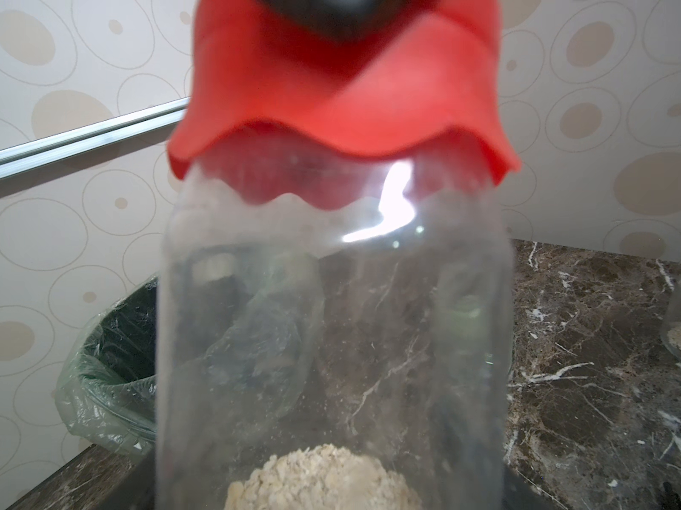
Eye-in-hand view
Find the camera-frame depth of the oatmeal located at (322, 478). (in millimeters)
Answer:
The camera is 44 mm from the oatmeal located at (322, 478).
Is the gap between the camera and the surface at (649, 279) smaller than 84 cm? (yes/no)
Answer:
yes
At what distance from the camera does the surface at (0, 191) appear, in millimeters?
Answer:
The camera is 364 mm from the surface at (0, 191).
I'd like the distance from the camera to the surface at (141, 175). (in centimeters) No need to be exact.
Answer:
Roughly 48 cm from the viewpoint.
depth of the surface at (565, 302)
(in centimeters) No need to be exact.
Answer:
Maybe 48 cm.
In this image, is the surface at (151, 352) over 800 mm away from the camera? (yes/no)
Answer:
no
